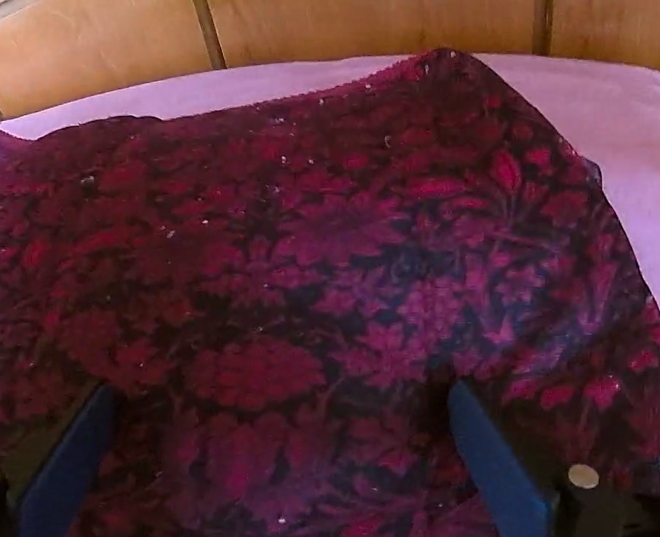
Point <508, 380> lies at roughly 107 mm from the camera.
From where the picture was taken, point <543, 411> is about 101 mm away.
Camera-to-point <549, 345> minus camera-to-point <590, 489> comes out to 44 mm.
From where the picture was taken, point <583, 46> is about 449 mm away.
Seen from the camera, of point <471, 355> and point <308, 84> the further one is point <308, 84>.
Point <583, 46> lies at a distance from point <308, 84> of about 367 mm.
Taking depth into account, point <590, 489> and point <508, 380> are 43 mm apart.
